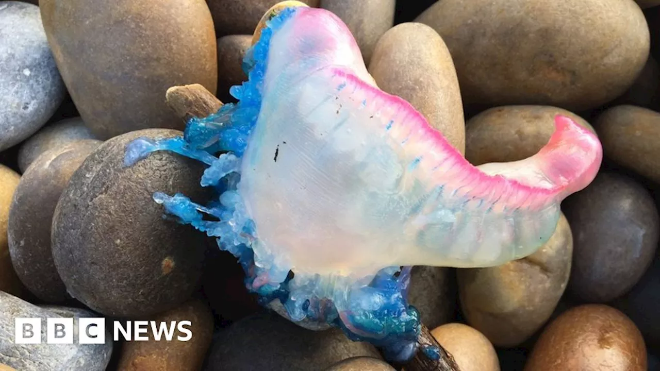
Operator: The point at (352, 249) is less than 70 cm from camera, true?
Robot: yes
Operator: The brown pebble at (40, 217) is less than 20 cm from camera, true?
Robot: no
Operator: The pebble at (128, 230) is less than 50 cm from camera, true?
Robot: yes
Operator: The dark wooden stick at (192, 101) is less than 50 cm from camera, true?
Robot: yes
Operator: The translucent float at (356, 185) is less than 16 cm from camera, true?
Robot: no
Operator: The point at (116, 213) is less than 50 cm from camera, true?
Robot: yes
